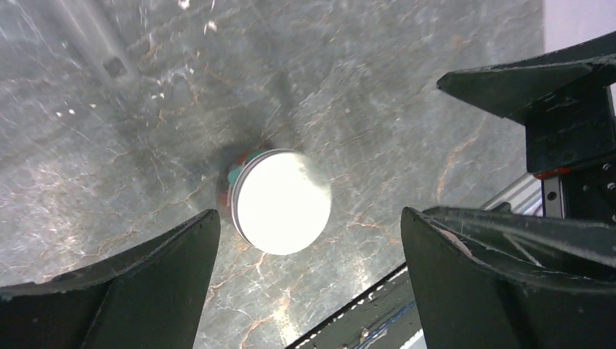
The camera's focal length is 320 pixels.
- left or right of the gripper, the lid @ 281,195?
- From what I can see, left.
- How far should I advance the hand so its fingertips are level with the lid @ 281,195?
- About 6.1 cm.
